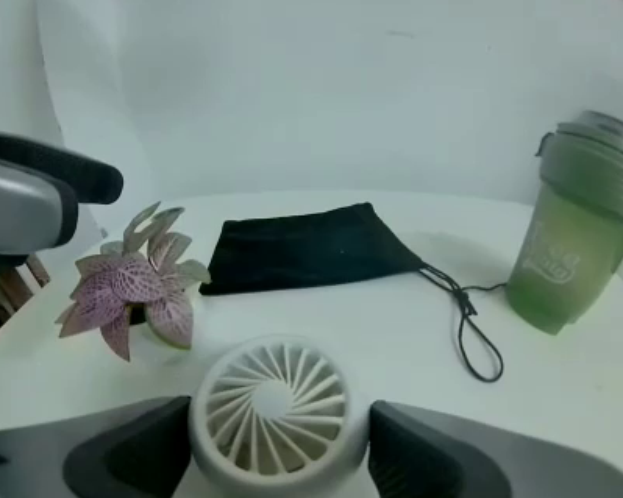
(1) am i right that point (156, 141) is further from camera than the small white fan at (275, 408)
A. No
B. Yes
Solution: B
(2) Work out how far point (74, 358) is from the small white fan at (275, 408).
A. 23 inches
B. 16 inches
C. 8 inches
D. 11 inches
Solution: C
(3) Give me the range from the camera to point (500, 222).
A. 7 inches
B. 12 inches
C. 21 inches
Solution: B
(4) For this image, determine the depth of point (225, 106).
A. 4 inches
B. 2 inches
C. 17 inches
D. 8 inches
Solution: C
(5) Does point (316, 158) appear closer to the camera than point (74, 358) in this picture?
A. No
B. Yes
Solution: A
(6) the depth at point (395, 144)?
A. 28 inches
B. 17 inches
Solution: B
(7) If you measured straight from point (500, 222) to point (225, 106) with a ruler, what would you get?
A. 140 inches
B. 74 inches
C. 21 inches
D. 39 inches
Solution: C
